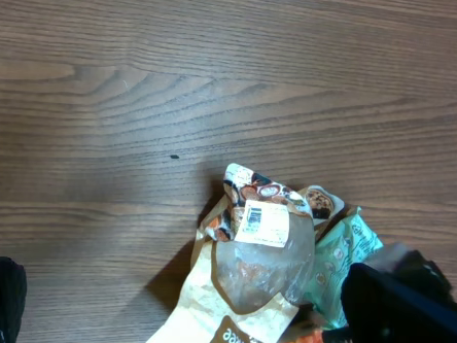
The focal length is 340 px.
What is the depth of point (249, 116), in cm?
33.7
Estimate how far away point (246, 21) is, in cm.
33.2
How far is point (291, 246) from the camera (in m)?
0.31
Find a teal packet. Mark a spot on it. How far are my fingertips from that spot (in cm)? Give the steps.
Where the fingertips would meet: at (178, 278), depth ≈ 9.5 cm
Teal packet: at (350, 242), depth ≈ 34.6 cm
Ahead = object depth - fingertip depth = 34.6 - 9.5 = 25.1 cm
Right of the fingertips ≈ 17.7 cm
Down from the fingertips ≈ 5.2 cm
Total distance = sqrt(ahead^2 + right^2 + down^2) = sqrt(25.1^2 + 17.7^2 + 5.2^2) = 31.2 cm
